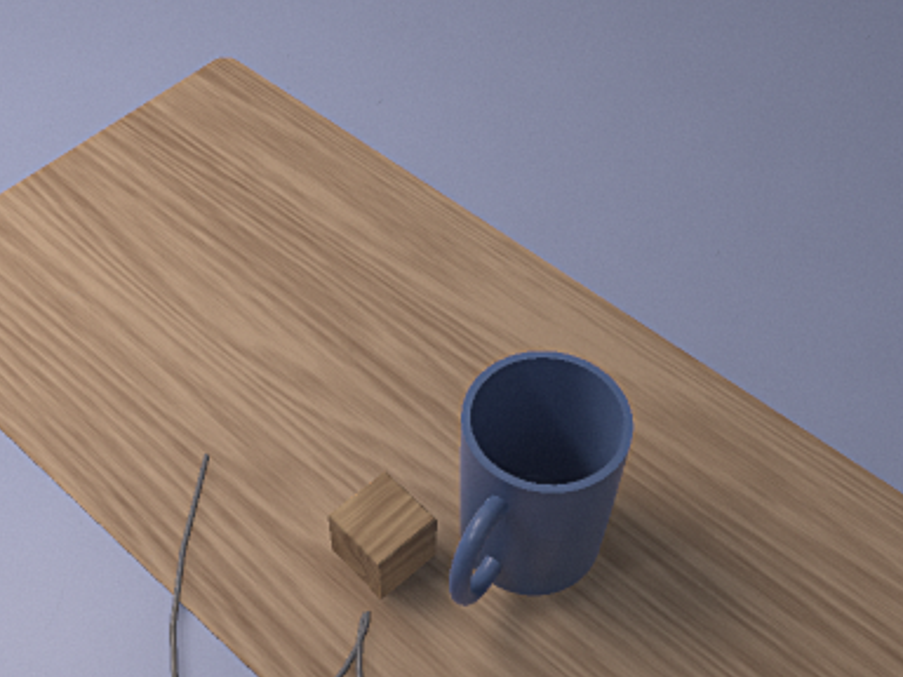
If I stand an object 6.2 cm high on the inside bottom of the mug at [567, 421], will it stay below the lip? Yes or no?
yes

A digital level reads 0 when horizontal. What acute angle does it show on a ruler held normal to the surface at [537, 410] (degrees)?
1°

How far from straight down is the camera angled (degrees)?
38°

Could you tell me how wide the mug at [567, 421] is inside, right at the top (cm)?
6.8 cm

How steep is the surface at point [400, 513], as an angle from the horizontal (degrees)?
0°

